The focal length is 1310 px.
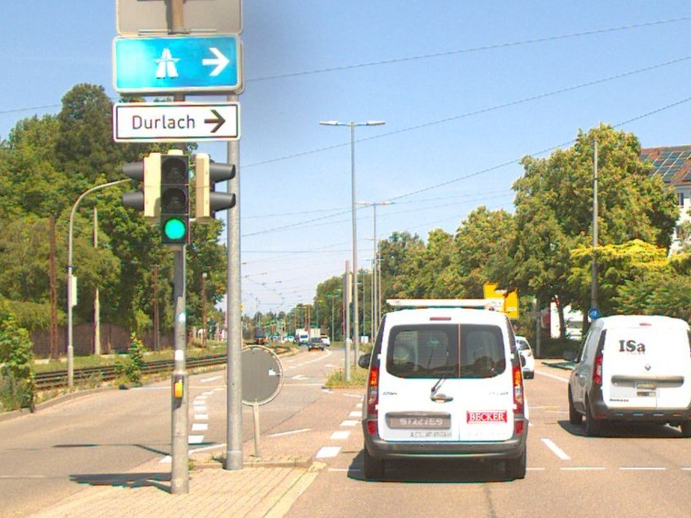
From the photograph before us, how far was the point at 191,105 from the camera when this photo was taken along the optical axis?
41.9 ft

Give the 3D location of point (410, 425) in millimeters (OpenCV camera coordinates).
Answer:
(649, 1596, 13129)

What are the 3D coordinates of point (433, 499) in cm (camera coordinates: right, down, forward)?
(81, 212, 1203)

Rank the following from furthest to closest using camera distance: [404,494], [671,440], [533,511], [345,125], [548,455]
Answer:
[345,125]
[671,440]
[548,455]
[404,494]
[533,511]

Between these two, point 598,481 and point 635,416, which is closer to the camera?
point 598,481

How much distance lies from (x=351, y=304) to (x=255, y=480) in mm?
25749

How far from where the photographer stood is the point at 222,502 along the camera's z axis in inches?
464

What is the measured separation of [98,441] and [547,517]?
1075 cm

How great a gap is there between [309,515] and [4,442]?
1048 cm

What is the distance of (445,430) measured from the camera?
1310cm

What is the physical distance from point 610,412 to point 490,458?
6.20 metres

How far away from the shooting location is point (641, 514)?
35.9 feet

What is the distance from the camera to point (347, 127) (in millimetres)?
47192

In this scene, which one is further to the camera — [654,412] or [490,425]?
[654,412]

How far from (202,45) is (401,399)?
150 inches

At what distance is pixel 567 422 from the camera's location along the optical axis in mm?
22194

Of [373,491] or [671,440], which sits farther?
[671,440]

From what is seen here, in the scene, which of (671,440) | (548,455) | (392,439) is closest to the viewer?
(392,439)

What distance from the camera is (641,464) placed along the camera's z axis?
48.8ft

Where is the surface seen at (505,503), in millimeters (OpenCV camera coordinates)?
(1439, 2105, 11694)

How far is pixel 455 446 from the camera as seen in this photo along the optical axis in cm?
1299

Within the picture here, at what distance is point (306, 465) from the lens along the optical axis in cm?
1489

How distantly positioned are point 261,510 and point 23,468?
5.36 meters
